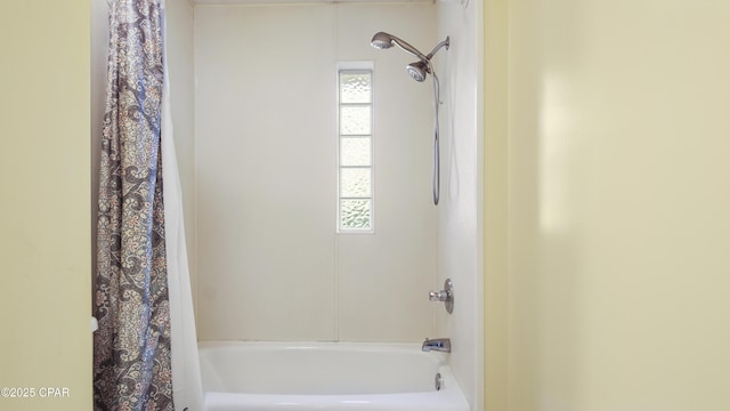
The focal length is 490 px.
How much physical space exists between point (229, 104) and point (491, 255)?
1679mm

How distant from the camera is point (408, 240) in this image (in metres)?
2.61

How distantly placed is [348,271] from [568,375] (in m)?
1.60

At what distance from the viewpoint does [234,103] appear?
262 centimetres

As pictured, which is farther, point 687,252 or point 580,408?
point 580,408

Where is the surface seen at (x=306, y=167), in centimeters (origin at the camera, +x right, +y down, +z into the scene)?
(-31, -20, 262)

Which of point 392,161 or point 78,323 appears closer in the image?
point 78,323

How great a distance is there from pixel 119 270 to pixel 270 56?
1.54 meters

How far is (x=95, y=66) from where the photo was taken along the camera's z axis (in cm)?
152

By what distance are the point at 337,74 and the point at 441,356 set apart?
153cm

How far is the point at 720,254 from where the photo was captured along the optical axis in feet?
2.05

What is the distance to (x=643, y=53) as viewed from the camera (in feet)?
2.60

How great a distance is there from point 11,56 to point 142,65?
99 centimetres

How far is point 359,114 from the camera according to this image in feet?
8.79

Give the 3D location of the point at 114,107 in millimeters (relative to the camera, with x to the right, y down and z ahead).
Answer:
(-759, -296, 1487)

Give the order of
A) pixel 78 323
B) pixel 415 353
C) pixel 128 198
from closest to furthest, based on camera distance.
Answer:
pixel 78 323, pixel 128 198, pixel 415 353

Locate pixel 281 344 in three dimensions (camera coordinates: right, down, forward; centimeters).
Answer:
(-44, 74, 260)

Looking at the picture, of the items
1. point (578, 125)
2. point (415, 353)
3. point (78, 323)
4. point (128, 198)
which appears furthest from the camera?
point (415, 353)

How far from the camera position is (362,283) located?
2.62 m

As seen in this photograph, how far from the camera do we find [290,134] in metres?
2.62

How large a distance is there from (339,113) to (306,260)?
32.1 inches

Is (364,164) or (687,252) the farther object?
(364,164)

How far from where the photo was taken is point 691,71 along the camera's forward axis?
0.68 m
